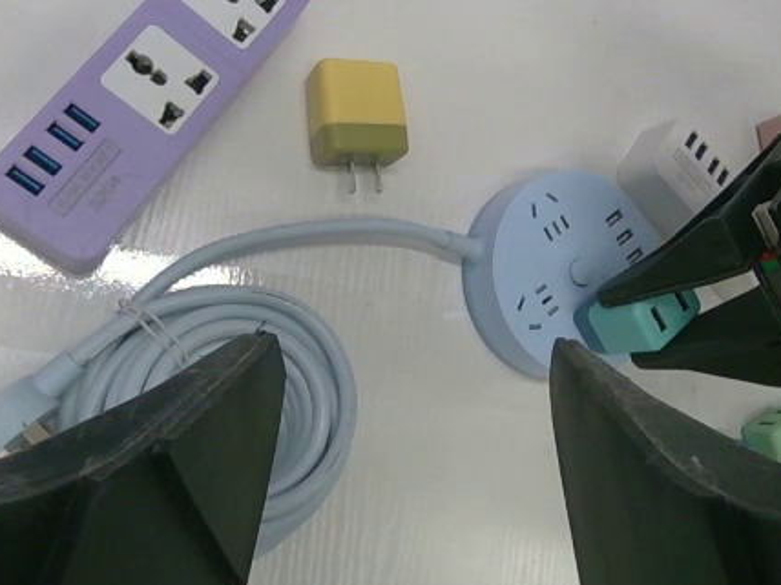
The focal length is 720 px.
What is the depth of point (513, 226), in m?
0.348
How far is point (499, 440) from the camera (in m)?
0.363
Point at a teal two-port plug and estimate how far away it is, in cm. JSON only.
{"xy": [639, 327], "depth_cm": 32.5}
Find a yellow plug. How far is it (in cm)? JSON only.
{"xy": [351, 93], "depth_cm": 32.0}
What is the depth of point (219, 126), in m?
0.317
